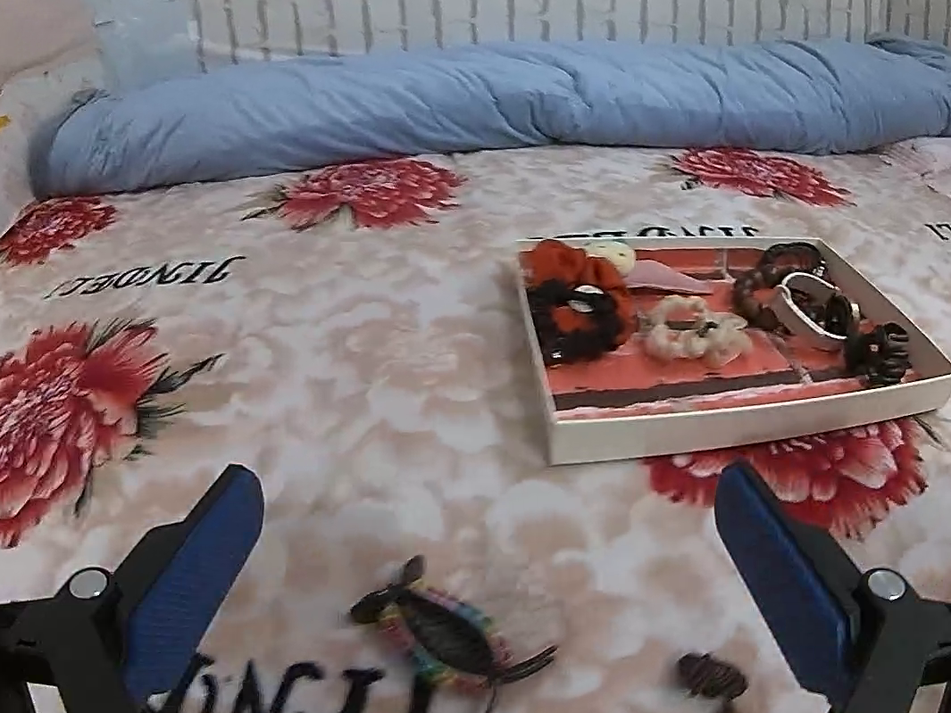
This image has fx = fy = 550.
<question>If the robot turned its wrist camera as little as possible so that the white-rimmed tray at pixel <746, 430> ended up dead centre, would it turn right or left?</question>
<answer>Right</answer>
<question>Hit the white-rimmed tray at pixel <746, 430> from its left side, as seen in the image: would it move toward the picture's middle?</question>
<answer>No</answer>
